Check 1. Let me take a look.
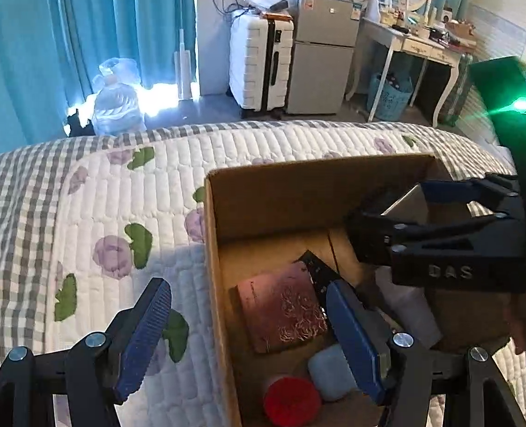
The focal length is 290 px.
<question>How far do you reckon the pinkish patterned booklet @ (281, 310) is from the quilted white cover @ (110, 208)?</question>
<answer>Looks like 21 cm.</answer>
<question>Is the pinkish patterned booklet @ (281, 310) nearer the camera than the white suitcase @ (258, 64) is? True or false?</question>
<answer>True</answer>
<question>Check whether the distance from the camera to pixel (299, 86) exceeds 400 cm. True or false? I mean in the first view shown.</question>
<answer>False</answer>
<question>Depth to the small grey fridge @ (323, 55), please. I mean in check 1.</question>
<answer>Roughly 147 cm.</answer>
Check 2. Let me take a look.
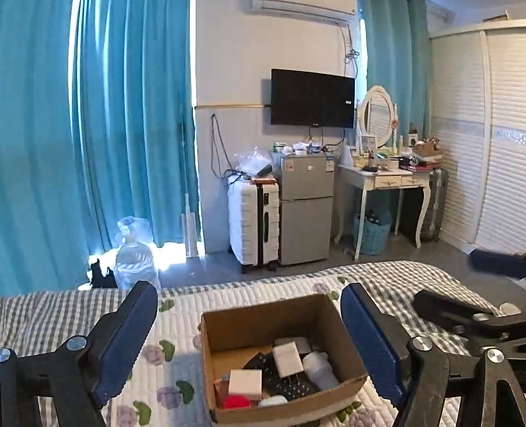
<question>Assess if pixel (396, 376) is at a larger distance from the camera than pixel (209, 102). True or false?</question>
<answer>False</answer>
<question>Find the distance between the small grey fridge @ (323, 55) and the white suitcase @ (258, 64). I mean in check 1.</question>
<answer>~40 cm</answer>
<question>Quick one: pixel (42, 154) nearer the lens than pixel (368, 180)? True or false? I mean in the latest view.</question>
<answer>True</answer>
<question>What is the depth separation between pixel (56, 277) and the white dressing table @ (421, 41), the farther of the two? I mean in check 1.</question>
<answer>115 cm.</answer>
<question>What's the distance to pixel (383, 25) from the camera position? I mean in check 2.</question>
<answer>Its depth is about 198 cm.</answer>
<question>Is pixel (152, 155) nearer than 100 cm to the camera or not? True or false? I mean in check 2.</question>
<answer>False</answer>
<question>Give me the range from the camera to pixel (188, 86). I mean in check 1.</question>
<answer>I'd say 182 cm.</answer>
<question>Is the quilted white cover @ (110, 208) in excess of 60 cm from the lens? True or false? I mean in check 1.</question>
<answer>False</answer>
